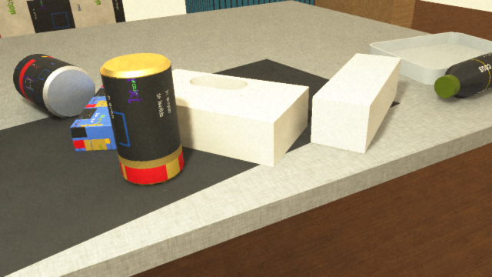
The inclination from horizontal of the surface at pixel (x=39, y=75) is 42°.
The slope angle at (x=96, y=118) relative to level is 0°.
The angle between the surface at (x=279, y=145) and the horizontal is 90°.
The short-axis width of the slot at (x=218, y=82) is 1.5 inches.
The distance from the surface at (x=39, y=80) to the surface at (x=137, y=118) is 9.8 inches.
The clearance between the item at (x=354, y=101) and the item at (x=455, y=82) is 1.9 inches.
